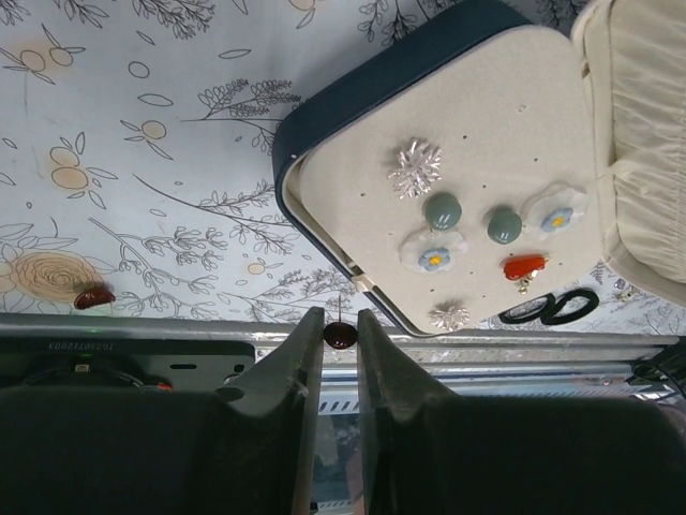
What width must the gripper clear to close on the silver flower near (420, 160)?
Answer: 0.8 inches.
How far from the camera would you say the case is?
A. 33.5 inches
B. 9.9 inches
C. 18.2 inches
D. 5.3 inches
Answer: D
